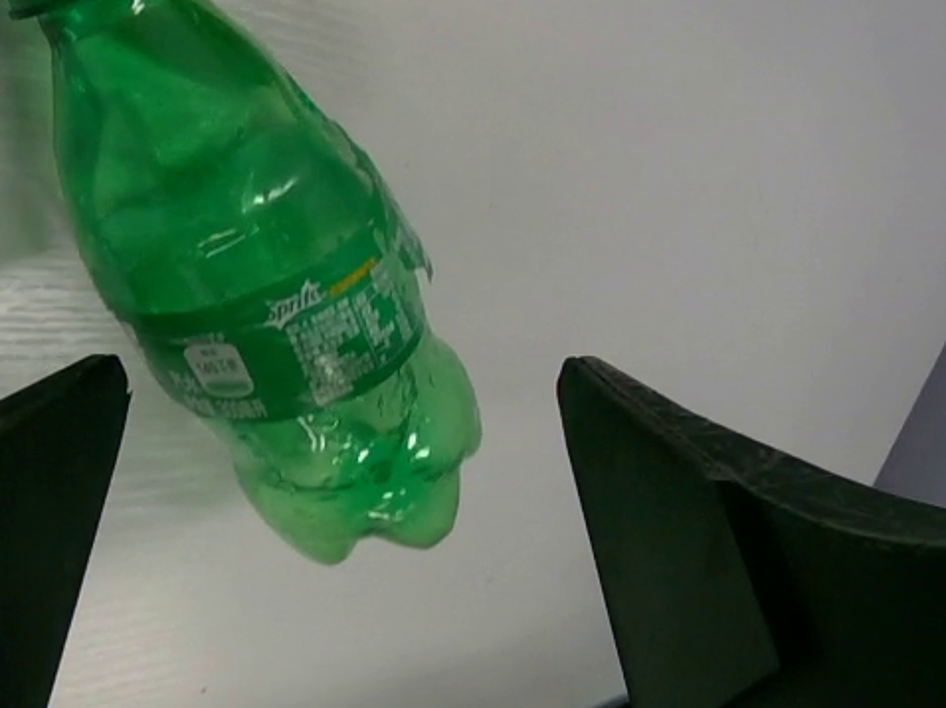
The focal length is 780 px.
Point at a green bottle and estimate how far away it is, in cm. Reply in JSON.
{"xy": [246, 256], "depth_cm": 13.4}
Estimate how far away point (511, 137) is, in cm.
22.7
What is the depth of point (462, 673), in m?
0.332
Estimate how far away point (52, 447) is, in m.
0.116
